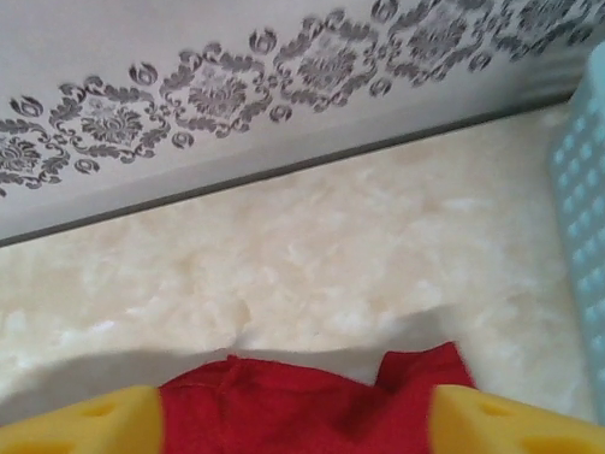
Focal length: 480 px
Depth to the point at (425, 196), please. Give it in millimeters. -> about 291 millimeters
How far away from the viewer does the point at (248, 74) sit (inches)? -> about 9.5 inches
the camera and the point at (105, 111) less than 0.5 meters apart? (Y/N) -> Y
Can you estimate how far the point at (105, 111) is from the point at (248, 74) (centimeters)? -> about 7.6 centimeters
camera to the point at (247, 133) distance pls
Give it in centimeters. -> about 28.3 centimeters
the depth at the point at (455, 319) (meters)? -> about 0.262 meters
